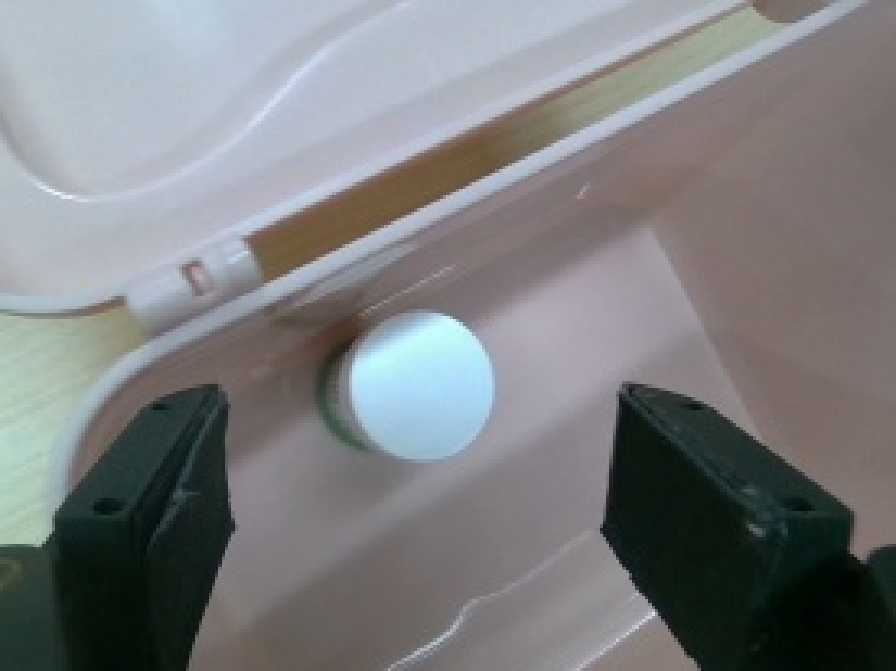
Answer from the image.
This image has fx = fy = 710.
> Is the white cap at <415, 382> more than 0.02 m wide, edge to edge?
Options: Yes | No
Yes
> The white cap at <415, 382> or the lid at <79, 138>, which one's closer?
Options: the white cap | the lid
the lid
